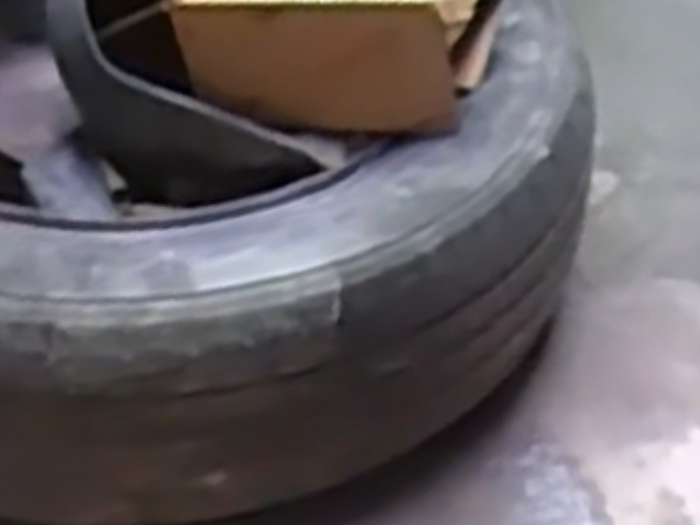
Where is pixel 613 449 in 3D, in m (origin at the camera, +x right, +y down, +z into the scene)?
(0.163, 0.115, 1.011)

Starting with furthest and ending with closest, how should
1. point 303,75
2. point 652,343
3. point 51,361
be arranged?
point 652,343
point 303,75
point 51,361

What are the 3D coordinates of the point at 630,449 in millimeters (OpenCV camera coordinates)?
(174, 115, 1013)

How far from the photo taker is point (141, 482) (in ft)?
3.003

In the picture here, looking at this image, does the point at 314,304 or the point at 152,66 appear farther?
the point at 152,66

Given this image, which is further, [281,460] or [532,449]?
[532,449]

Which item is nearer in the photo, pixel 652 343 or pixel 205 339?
pixel 205 339

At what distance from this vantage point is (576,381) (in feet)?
3.446

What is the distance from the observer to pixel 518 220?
93.2 cm

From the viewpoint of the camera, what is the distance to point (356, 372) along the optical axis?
892 millimetres

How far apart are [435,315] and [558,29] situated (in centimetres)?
25.0

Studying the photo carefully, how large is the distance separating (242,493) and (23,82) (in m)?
0.411

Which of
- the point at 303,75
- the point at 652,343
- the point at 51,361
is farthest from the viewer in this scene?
the point at 652,343

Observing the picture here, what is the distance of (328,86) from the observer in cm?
95.7

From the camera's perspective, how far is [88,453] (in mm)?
900

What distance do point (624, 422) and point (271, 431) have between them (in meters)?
0.251

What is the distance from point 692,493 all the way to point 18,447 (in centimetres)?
40.3

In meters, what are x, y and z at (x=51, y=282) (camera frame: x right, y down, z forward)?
(-0.158, 0.010, 0.859)

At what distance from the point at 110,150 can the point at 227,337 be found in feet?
0.694

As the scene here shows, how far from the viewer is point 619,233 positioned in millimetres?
1184

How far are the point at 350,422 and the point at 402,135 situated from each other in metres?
0.175

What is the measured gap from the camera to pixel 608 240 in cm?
117.3

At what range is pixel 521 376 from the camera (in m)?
1.039
